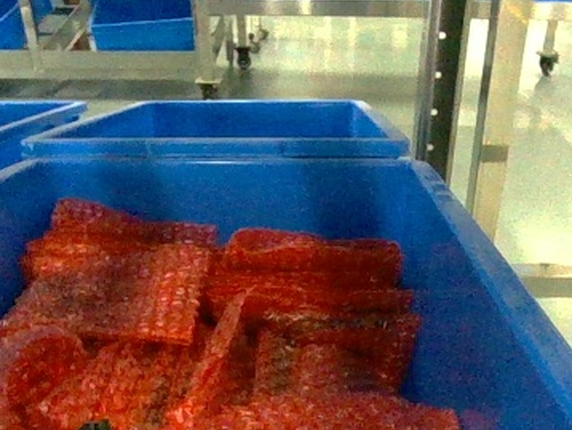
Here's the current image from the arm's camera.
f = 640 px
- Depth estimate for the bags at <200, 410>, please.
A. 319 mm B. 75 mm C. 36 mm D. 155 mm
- A
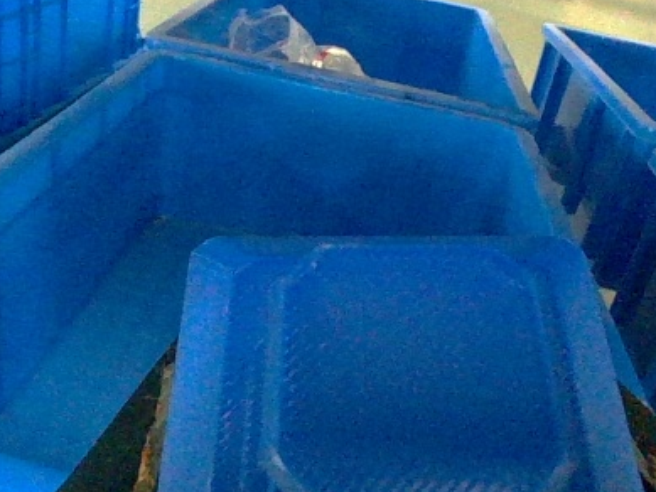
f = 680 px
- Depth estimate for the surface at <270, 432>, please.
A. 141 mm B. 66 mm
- B
